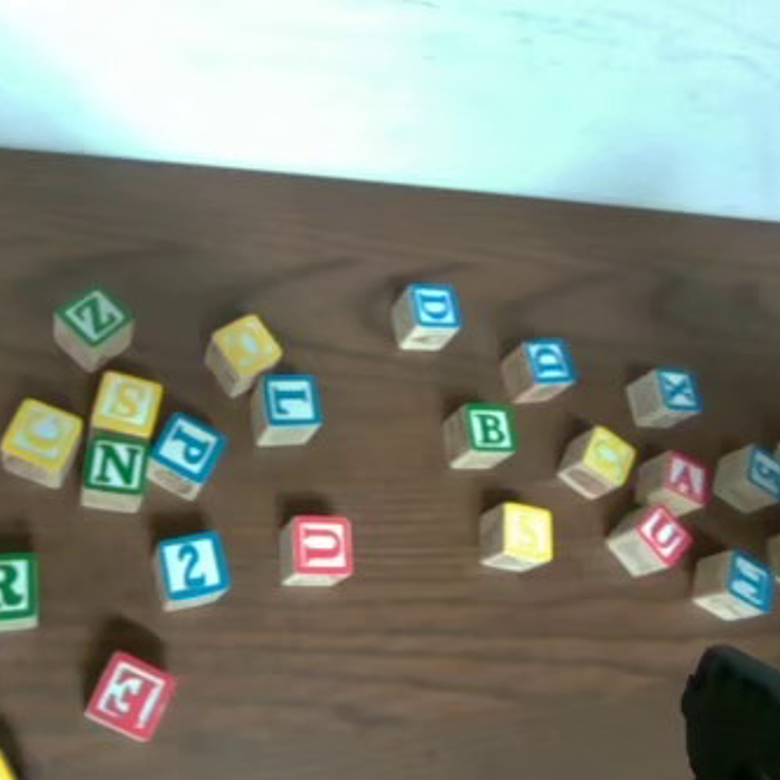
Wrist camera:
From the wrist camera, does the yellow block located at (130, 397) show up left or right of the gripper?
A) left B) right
A

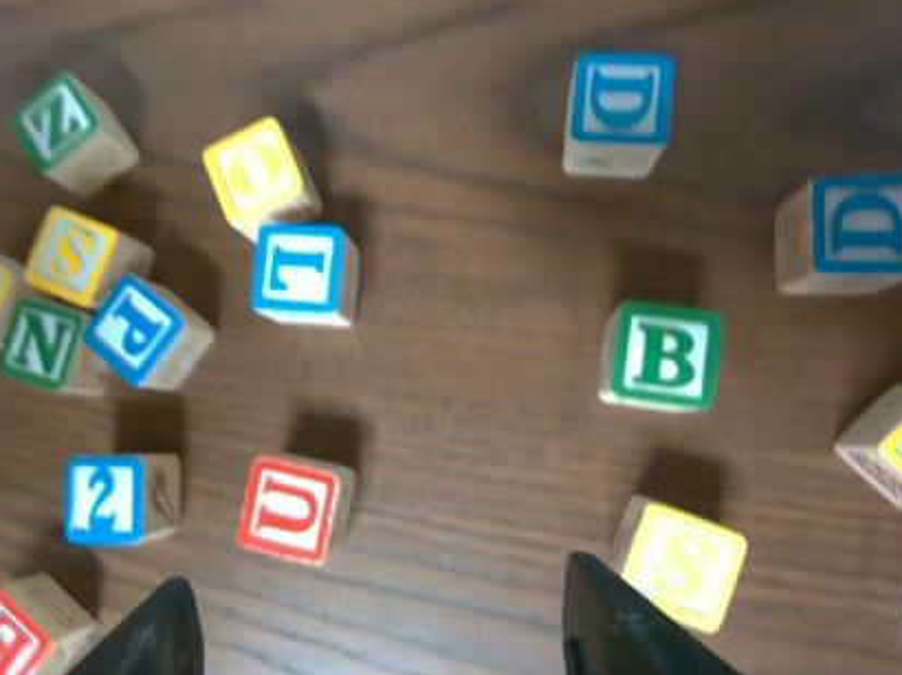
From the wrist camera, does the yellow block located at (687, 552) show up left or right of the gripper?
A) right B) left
A

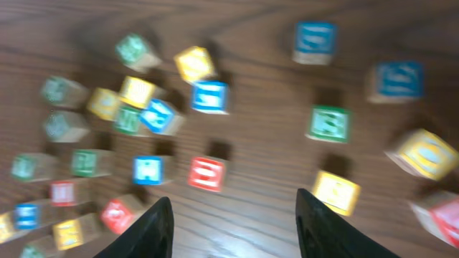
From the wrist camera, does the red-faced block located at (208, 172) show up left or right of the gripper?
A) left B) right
A

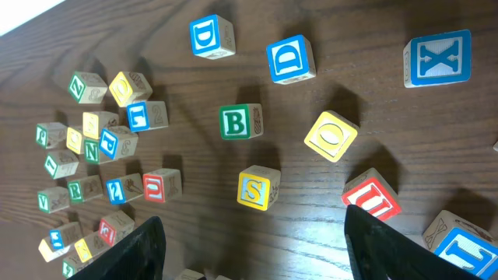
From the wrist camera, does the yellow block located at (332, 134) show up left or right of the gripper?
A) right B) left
A

